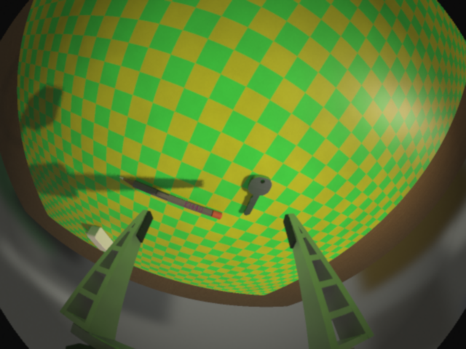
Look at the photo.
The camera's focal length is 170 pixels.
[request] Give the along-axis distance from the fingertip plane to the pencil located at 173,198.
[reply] About 3.6 cm.
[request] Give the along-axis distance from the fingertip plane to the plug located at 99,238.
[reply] About 3.0 cm.
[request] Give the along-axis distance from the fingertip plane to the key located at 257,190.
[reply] About 3.7 cm.
